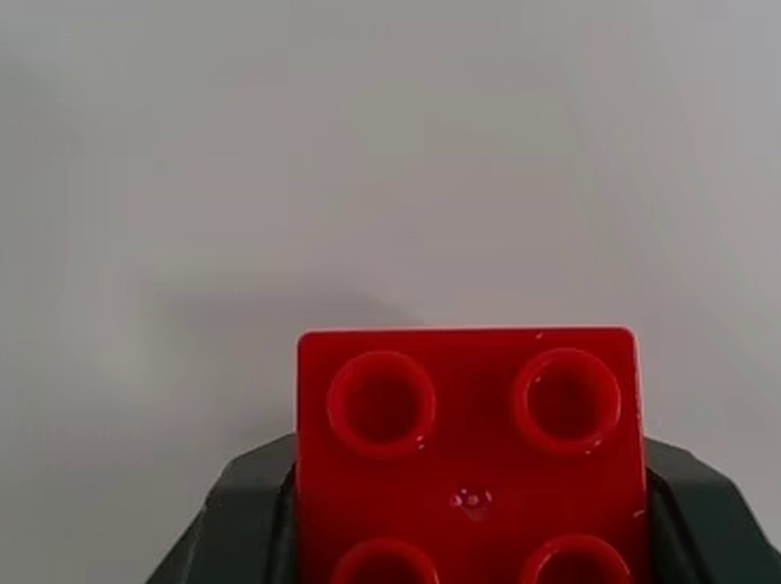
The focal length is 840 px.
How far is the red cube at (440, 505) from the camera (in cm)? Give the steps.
Actual span ≈ 3.2 cm
Endpoints: (299, 509), (647, 501)
Span in the image = √((647 − 299)² + (509 − 501)²) = 348 px
Depth = focal length × actual span ÷ span in the image = 840 × 3.2 ÷ 348 = 7.7 cm
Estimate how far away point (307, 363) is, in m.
0.08
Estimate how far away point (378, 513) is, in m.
0.08
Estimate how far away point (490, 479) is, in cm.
7.7
